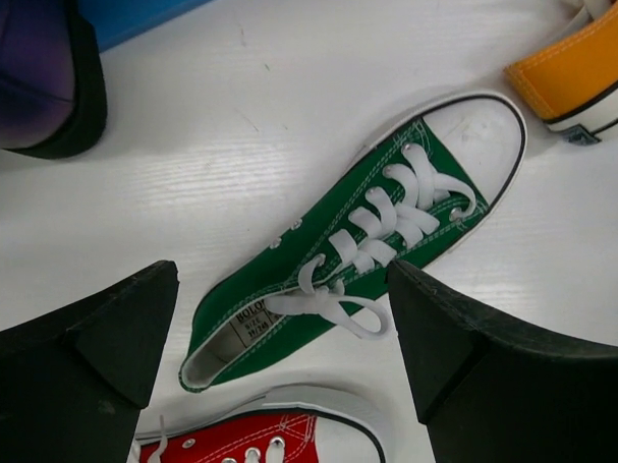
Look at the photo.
(1) For an arm entering from the right edge of the camera's view, which of the red shoe at x=295, y=424 or the orange shoe at x=569, y=80 is first in line?
Solution: the orange shoe
(2) If this image were rotated a full 360 degrees, on which side of the green sneaker at x=419, y=187 would the red shoe at x=295, y=424 be, left or right?
Solution: left
(3) Which of the orange shoe at x=569, y=80 or the red shoe at x=295, y=424 sits with a smaller gap to the image's upper border?
Solution: the orange shoe
(4) In pixel coordinates, is x of the orange shoe at x=569, y=80 minus x of the green sneaker at x=419, y=187 negative or positive?
Solution: positive
